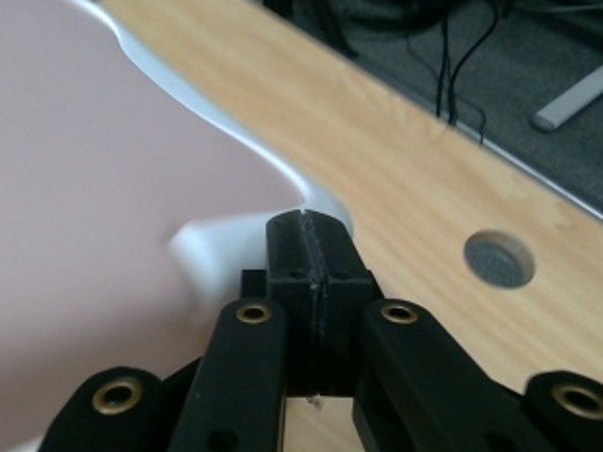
From this vantage point, how far off is pixel (x=557, y=346) (cm)? Number only.
29.2

Find the distance between pixel (x=456, y=74) and the camera. [cm] Number only.
144.3

Please report the distance between the lens and pixel (x=571, y=84). [cm] Number only.
143.9

Pixel (x=557, y=346) is how far from pixel (x=344, y=257) (cm)? Number only.
26.6

